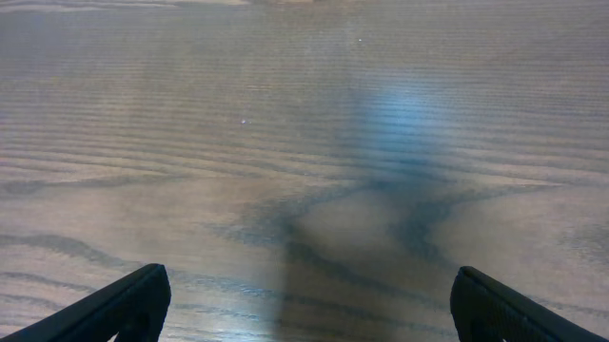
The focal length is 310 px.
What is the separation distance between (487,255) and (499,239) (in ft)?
0.041

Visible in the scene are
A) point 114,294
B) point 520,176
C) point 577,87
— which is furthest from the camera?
point 577,87

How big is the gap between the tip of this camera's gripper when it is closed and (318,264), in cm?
10.0

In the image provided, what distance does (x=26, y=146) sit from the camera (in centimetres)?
25.4

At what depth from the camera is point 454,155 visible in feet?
0.692

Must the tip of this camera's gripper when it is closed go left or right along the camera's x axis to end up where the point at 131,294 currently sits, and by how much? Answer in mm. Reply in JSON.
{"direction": "left", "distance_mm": 44}

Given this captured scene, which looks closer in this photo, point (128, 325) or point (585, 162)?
point (128, 325)

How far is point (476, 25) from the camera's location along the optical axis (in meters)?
0.255

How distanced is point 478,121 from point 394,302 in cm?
13.9

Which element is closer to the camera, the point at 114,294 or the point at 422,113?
the point at 114,294

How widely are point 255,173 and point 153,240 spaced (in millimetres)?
83

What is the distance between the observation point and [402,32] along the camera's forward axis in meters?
0.260

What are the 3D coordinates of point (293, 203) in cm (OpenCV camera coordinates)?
(-0.9, 2.2, 20.9)

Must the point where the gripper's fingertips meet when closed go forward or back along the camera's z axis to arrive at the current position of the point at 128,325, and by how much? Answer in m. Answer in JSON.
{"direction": "back", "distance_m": 0.017}

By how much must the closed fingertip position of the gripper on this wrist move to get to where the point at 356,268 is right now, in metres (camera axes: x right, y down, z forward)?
(0.031, 0.025, 0.093)

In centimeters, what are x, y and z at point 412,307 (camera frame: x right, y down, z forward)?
(6.1, 7.8, 17.7)

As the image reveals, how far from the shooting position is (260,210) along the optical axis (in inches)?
8.27

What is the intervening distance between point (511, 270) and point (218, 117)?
0.225m

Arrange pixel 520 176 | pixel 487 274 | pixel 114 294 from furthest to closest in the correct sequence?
pixel 520 176 > pixel 487 274 > pixel 114 294

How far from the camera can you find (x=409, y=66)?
0.245 metres

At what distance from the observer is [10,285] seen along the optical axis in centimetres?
20.8

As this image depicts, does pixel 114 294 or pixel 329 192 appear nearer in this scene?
pixel 114 294

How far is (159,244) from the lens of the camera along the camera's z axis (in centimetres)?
20.8

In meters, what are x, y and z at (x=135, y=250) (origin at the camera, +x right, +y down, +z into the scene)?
(-0.116, 0.053, 0.208)

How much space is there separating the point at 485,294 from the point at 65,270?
0.818 ft

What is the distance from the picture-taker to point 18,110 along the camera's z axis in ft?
0.892
